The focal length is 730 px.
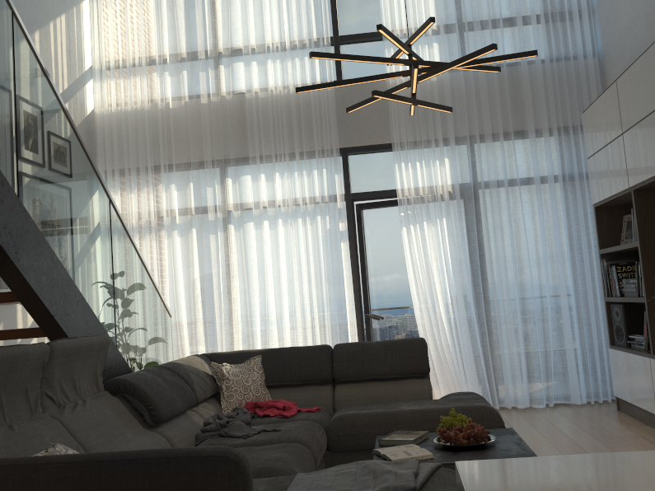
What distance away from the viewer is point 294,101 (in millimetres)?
6764

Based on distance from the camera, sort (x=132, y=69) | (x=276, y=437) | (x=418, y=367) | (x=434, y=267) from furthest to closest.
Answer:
(x=132, y=69) > (x=434, y=267) > (x=418, y=367) > (x=276, y=437)

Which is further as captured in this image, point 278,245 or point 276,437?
point 278,245

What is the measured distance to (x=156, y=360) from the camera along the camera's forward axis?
192 inches

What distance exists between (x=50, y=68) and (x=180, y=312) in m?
2.44

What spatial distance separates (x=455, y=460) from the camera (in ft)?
10.4

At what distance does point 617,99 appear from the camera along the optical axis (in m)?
5.20

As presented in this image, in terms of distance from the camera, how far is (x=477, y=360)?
639cm

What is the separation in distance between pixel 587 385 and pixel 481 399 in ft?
7.88

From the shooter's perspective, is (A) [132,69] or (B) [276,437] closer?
(B) [276,437]

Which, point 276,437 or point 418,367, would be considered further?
point 418,367

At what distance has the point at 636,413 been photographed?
553cm

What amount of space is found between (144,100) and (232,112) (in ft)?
2.74

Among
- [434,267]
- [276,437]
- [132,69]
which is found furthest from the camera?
[132,69]

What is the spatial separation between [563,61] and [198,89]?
11.2 ft

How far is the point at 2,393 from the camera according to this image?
2.69 metres

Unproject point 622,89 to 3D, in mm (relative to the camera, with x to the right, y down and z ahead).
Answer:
(2060, -1091, 5072)

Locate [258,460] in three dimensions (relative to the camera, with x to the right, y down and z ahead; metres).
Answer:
(-0.29, 0.91, 3.12)

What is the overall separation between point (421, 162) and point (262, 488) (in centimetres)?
438

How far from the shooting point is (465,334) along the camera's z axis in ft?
21.0

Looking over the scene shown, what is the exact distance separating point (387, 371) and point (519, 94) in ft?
10.4

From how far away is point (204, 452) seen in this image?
7.15ft

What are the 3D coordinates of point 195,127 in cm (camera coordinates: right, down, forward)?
(-124, -111, 684)
